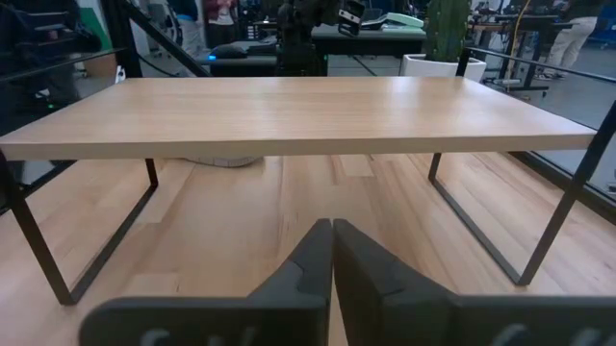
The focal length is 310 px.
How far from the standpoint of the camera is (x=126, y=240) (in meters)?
0.336

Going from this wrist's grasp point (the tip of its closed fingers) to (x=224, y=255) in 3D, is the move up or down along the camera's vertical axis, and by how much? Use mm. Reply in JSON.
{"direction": "down", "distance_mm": 64}

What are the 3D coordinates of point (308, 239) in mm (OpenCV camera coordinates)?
(1, 18, 86)

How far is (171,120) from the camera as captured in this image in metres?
0.234

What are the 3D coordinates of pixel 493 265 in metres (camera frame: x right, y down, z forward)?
(0.186, 0.091, 0.308)

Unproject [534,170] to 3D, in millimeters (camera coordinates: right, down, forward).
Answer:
(356, -6, 484)

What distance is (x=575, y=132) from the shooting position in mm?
216

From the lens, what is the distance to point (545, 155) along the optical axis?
0.495 m

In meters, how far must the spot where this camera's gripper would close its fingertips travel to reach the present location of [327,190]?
0.321

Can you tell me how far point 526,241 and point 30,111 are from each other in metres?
1.003

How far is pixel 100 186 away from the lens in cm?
42.5

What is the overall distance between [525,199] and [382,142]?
1.058 feet

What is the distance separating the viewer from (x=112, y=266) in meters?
0.303

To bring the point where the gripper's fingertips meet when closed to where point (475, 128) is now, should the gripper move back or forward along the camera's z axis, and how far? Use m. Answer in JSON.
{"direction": "forward", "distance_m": 0.114}

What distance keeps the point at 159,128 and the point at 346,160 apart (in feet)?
1.097

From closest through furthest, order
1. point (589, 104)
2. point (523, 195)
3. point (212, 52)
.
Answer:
point (523, 195), point (212, 52), point (589, 104)

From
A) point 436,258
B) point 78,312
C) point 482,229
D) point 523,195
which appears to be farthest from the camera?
point 523,195

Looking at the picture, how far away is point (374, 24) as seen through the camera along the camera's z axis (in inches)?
43.54

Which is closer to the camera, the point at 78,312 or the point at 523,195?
the point at 78,312

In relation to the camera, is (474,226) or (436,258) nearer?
(436,258)

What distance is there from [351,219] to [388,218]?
0.045m

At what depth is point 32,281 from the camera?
286mm

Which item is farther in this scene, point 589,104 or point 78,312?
point 589,104

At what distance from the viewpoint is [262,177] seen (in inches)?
18.02

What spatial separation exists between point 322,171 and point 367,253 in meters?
0.399

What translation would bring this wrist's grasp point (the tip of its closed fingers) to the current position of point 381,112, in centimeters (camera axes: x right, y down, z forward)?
(5.0, -6.8, 14.2)

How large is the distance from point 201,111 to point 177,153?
6.5 centimetres
